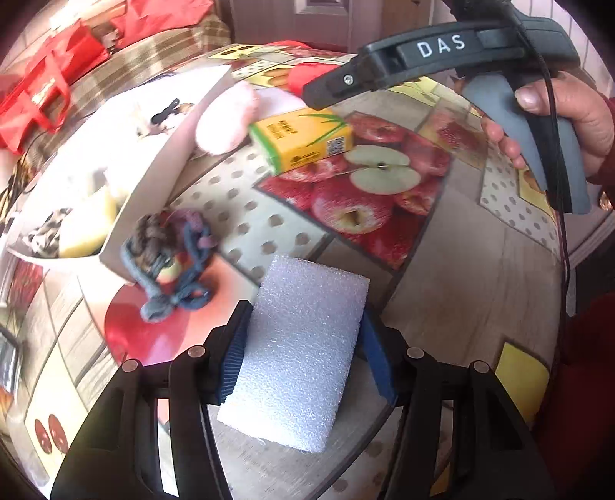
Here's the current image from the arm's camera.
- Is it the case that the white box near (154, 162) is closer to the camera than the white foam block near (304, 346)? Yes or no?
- no
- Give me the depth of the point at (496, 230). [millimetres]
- 148 millimetres.
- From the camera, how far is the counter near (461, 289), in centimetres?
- I'd say 12.7 centimetres.
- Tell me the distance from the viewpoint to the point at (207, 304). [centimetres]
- Its depth is about 12.7 centimetres.
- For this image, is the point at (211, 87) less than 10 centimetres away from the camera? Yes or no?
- no
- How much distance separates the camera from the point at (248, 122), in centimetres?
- It's about 16.8 centimetres away.
